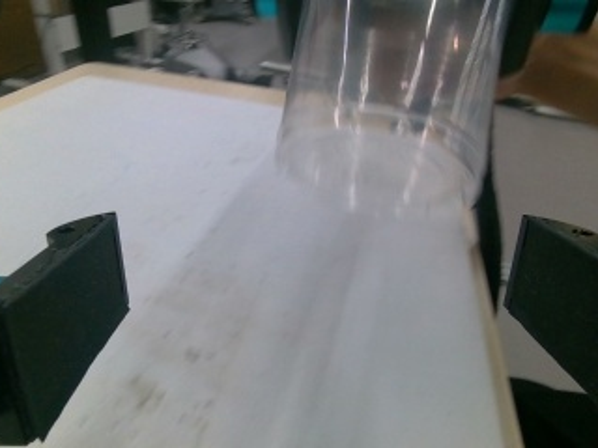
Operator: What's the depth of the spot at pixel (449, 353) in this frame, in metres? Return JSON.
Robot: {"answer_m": 0.244}
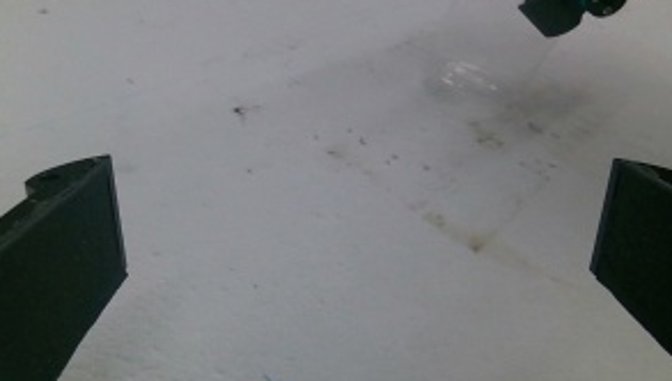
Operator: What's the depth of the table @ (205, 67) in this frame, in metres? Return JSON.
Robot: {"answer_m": 0.255}
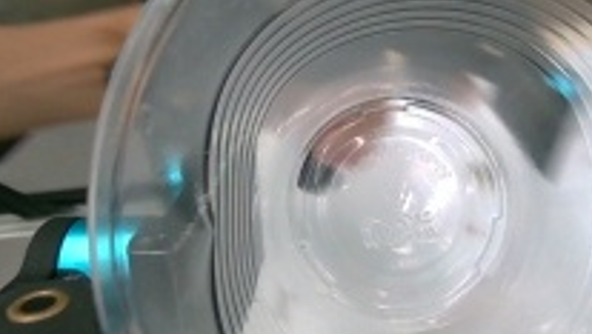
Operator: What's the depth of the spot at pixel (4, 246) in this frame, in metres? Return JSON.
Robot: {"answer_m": 1.578}
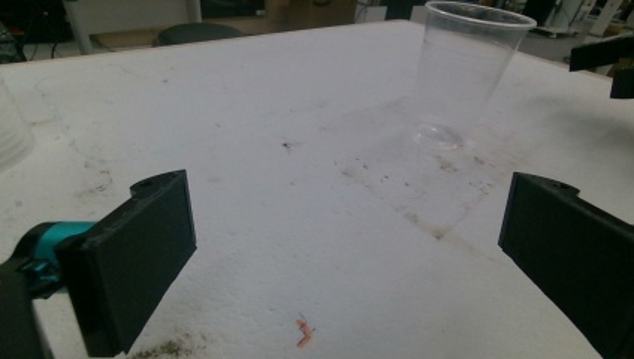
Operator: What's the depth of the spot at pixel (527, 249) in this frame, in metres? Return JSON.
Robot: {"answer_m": 0.086}
